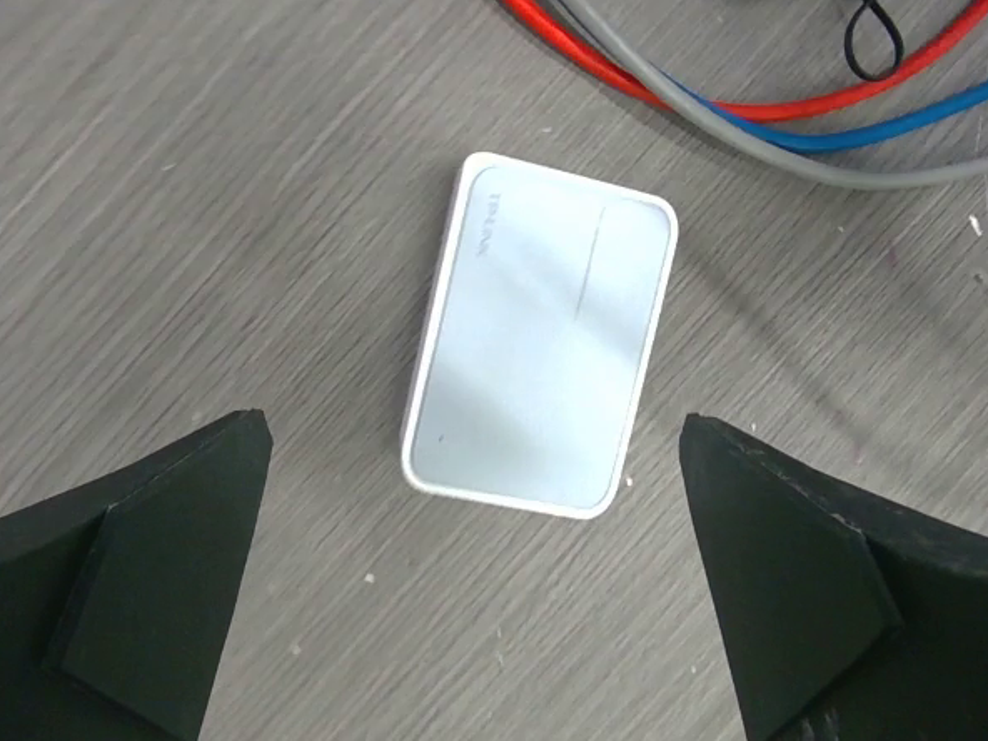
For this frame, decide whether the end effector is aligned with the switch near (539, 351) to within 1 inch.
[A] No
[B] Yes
A
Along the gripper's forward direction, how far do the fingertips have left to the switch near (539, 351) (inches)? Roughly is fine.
2 inches
